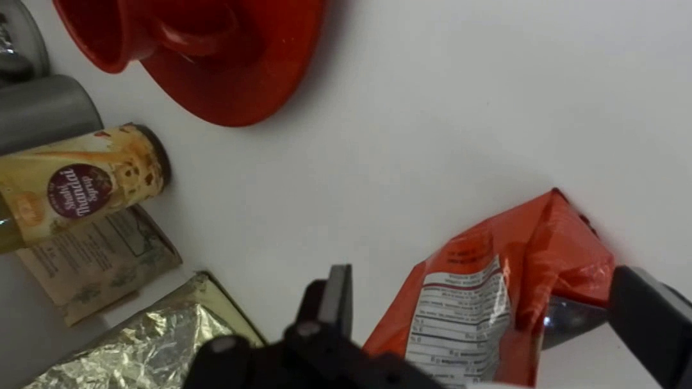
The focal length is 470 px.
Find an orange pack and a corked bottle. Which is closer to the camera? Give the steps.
Orange pack: pixel (462, 321), depth ≈ 20.1 cm
Corked bottle: pixel (57, 184), depth ≈ 40.3 cm
Compare the depths: 20.1 < 40.3
Closer: orange pack
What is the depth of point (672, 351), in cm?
12.8
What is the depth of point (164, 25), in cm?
26.8
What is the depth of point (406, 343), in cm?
20.8
